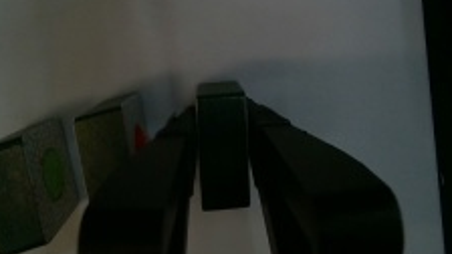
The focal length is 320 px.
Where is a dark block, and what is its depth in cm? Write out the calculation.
Pixel: (220, 107)
Edges: (201, 146), (247, 144)
Apparent size = √((247 - 201)² + (146 - 144)²) = 46 px
Physical size ≈ 1.8 cm
Distance = focal length · physical size / apparent size = 320 · 1.8 / 46 = 12.5 cm
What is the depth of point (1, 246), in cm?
12.9
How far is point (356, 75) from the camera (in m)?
0.158
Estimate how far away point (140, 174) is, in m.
0.088
